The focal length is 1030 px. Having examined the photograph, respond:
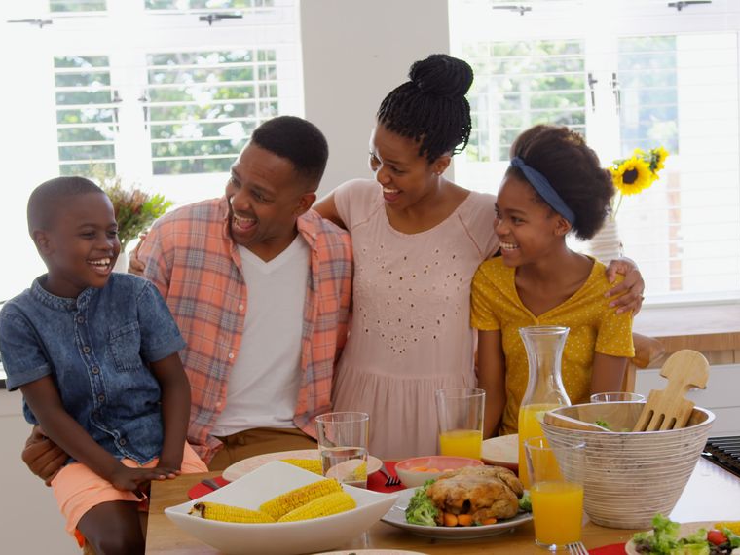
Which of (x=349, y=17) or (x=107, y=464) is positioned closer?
(x=107, y=464)

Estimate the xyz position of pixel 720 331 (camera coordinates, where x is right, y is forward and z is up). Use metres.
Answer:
(1.05, 3.09, -0.16)

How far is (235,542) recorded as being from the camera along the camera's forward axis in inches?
51.7

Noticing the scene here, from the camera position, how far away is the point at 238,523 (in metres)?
1.31

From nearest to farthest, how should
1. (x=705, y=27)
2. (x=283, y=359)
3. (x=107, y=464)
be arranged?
(x=107, y=464), (x=283, y=359), (x=705, y=27)

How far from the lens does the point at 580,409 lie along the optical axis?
1.51m

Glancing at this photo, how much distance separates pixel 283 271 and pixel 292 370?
218 millimetres

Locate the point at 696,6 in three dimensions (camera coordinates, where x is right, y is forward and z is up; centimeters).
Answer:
(118, 374, 98)

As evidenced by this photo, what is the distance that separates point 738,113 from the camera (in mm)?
3744

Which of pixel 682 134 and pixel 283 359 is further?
pixel 682 134

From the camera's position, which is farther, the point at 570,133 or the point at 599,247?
the point at 599,247

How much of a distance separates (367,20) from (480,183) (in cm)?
71

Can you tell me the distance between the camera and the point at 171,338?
2030 millimetres

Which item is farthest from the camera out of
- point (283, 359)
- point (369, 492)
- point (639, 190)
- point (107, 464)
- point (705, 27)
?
point (705, 27)

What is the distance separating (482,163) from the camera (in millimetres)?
3676

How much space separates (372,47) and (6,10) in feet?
4.15

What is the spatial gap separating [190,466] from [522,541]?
855 millimetres

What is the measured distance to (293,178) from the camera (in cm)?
212

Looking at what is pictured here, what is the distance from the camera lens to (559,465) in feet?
4.44

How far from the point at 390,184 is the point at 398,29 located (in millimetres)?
1379

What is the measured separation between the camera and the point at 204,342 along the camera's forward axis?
219 centimetres

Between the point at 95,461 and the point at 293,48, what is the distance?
205 centimetres

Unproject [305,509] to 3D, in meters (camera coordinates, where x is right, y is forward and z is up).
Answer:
(-0.08, 1.33, -0.30)
